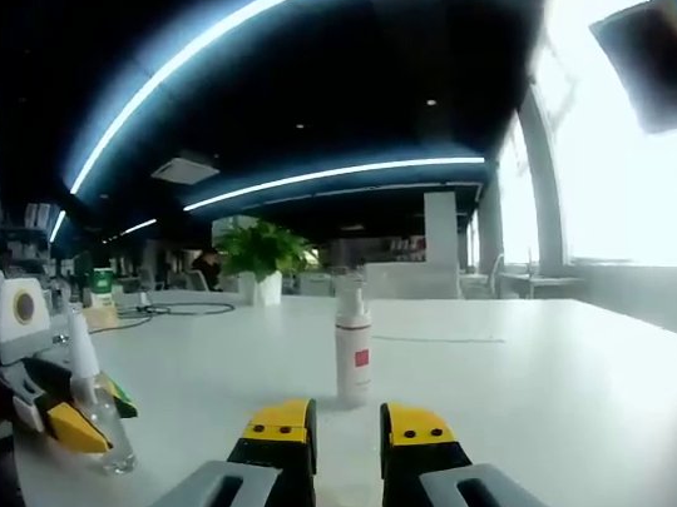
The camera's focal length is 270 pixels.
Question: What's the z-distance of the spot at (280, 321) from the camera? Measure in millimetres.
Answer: About 688 mm from the camera.

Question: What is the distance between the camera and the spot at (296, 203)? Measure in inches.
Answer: It's about 210.5 in away.

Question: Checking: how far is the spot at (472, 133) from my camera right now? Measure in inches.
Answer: 116.9 in or so.

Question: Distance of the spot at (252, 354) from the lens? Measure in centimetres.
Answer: I'd say 39.9 cm.

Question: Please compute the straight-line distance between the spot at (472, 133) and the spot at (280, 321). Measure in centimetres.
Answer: The distance is about 347.6 cm.

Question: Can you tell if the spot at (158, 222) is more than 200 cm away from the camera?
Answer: Yep.

